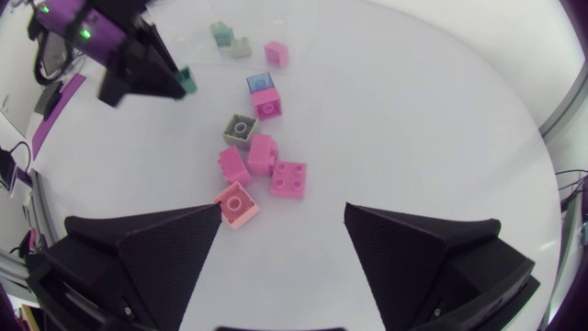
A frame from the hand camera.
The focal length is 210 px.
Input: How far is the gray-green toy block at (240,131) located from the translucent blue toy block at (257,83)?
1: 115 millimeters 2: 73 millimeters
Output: 2
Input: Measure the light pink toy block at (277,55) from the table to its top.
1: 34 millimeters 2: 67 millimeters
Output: 1
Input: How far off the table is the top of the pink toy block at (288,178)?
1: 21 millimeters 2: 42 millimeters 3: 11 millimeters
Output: 1
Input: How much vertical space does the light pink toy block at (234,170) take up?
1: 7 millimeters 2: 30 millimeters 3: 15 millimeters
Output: 2
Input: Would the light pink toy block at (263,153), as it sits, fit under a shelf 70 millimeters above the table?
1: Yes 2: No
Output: 1
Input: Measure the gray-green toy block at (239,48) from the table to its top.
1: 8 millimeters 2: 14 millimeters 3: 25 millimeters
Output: 3
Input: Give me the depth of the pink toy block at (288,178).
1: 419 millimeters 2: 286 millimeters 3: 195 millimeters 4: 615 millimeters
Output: 3
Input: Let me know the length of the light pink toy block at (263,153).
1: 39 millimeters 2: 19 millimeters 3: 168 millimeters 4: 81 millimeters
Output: 1
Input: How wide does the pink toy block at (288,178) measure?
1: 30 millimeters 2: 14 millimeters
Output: 1
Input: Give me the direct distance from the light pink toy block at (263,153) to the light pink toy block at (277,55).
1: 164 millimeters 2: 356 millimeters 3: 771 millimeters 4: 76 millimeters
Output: 1
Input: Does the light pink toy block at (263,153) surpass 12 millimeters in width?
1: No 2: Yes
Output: 2
